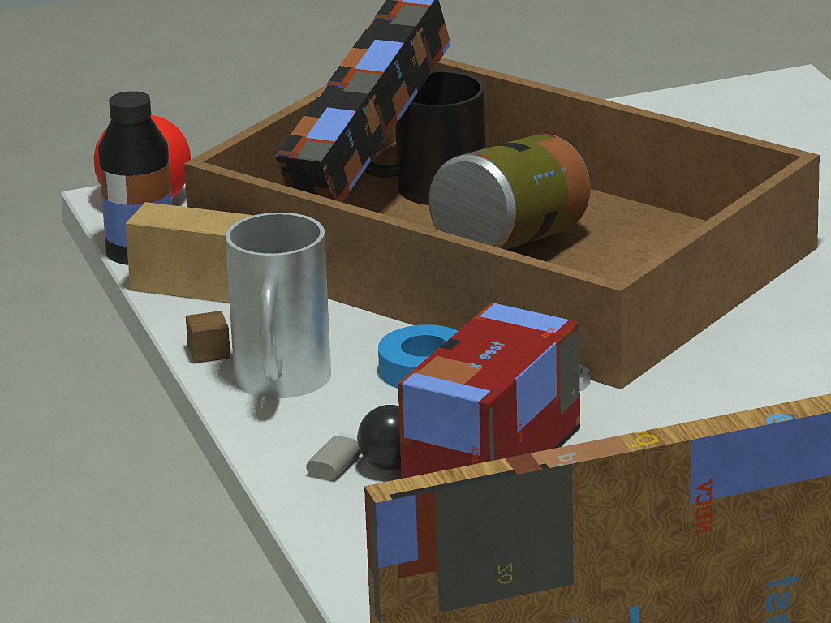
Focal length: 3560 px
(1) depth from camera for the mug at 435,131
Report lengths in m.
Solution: Looks like 2.65m.
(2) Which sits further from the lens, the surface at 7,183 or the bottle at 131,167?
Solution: That's the surface at 7,183.
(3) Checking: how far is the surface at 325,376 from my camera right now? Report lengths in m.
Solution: The surface at 325,376 sits about 2.44m away.
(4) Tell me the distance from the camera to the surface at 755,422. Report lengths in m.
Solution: About 2.04m from the camera.
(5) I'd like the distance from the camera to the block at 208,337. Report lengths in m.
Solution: 2.46m, roughly.
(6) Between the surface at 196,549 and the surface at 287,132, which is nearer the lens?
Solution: The nearer one is the surface at 287,132.
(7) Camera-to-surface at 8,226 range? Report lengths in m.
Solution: It's 4.26m away.
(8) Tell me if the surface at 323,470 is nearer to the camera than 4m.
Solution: yes
